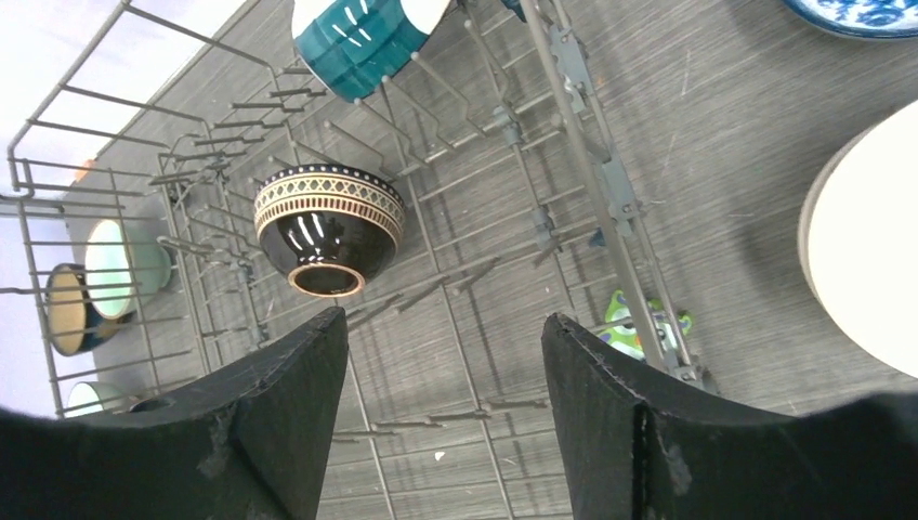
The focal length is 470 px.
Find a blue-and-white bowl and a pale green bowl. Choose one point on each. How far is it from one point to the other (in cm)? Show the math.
Blue-and-white bowl: at (358, 37), depth ≈ 26.8 cm
Pale green bowl: at (106, 257), depth ≈ 58.0 cm
Difference in the image plane ≈ 39.8 cm
Depth difference = 58.0 − 26.8 = 31.2 cm
Total distance = √(difference in the image plane² + depth difference²) = √(39.8² + 31.2²) = 50.6 cm
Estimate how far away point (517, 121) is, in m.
0.33
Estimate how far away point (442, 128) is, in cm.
37.9
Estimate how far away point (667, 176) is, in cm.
29.8
